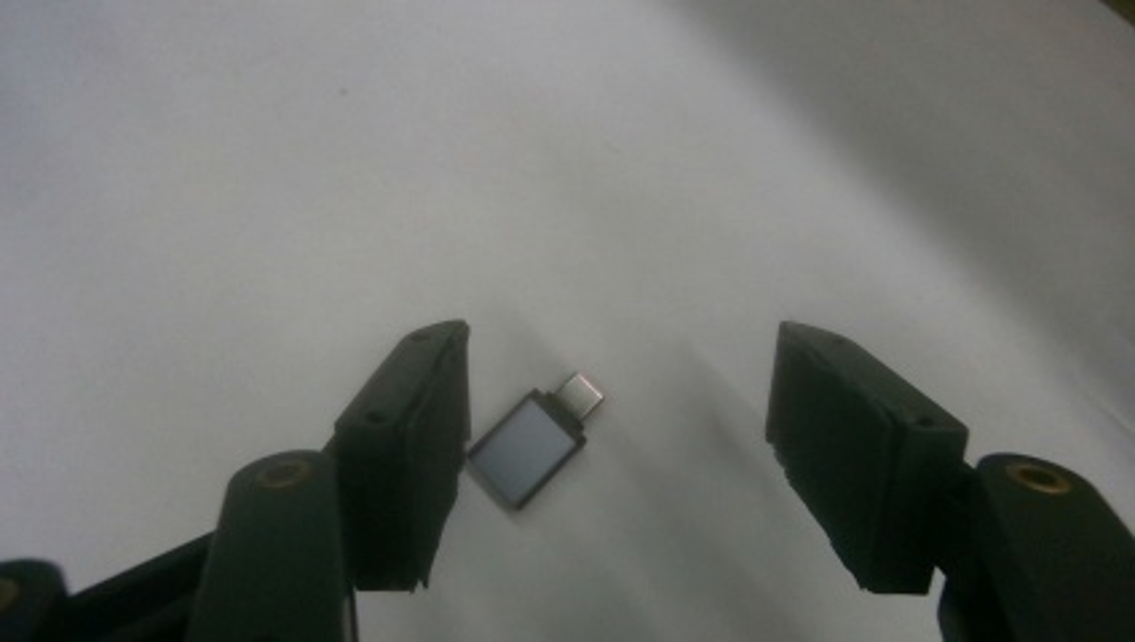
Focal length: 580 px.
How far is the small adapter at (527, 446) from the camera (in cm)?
11.2
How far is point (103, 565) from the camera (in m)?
0.104
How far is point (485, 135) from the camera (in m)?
0.132
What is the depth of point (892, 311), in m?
0.128
